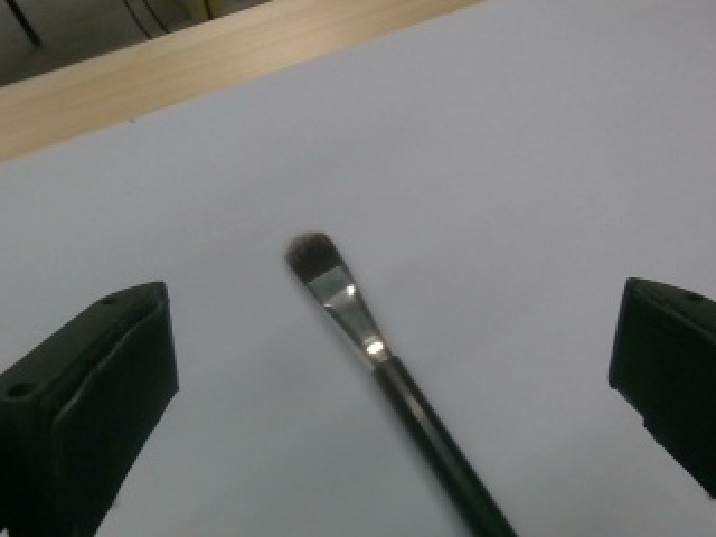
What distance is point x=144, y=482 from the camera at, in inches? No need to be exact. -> 7 in
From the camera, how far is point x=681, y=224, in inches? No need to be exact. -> 9 in
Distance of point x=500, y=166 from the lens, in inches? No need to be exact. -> 9 in
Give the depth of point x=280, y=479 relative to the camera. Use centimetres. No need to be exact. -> 17 cm
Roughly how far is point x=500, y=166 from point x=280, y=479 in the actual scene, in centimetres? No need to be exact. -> 17 cm
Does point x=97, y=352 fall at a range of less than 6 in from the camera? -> yes
